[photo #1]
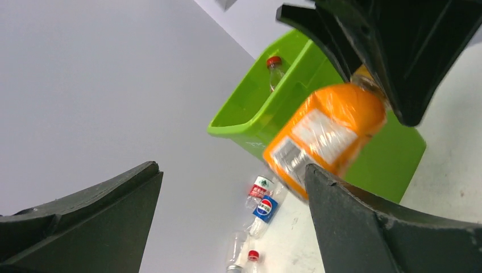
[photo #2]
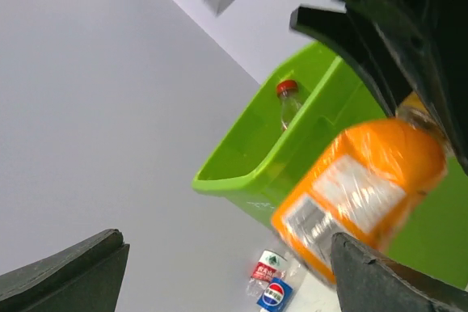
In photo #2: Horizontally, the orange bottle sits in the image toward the right.
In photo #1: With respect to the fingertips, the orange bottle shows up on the right side of the frame.
